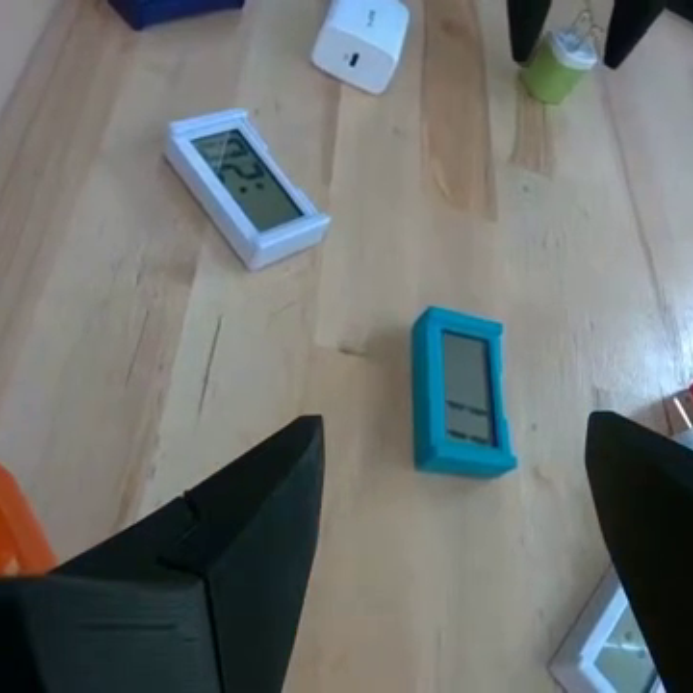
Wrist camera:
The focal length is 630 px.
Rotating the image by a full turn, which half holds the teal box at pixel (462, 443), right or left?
right

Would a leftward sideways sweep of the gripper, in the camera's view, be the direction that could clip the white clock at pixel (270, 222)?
yes

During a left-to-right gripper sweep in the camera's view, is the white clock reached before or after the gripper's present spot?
before

